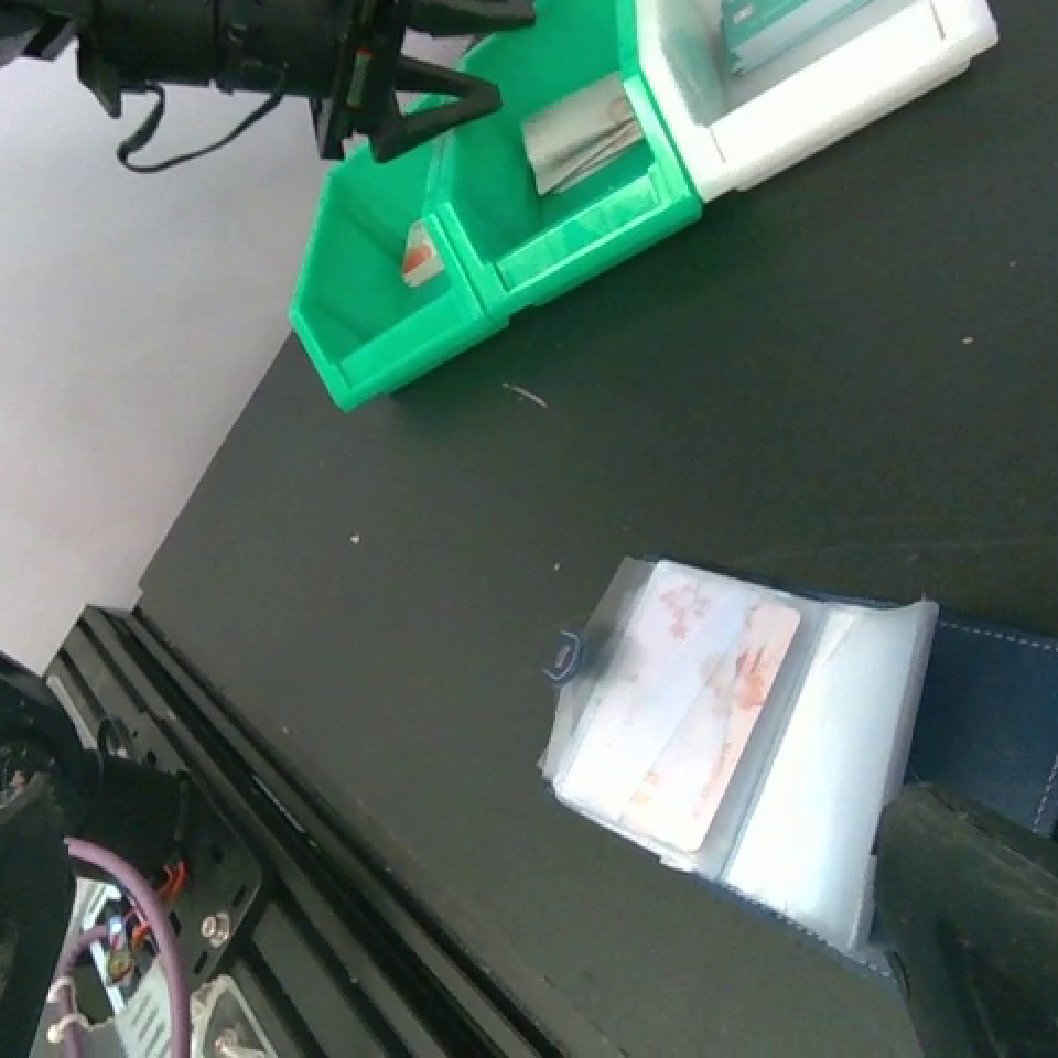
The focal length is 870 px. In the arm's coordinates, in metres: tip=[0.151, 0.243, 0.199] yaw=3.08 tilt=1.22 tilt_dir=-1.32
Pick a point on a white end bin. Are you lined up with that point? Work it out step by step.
White end bin: pixel (743, 126)
Going straight down, the gripper lands at: (969, 1029)
Offset right in the picture ≈ 0.033 m (measured in the arm's xy plane; from this camera angle, the point appears left of the landing spot)
Offset up in the picture ≈ 0.332 m
Picture right, in the arm's axes = (cos(yaw), sin(yaw)) = (cos(3.08), sin(3.08)) = (-0.998, 0.062)
Picture up, in the arm's axes = (-sin(yaw), cos(yaw)) = (-0.062, -0.998)
Move = offset right × picture right + offset up × picture up = 0.033 × (-0.998, 0.062) + 0.332 × (-0.062, -0.998) = (-0.054, -0.329) m
Target = tip + move = (0.151, 0.243) + (-0.054, -0.329) = (0.097, -0.086) m
Distance to move = √((-0.054)² + (-0.329)²) = 0.333 m
Lined up (within 0.02 m)? 0.333 ≥ 0.02, so no
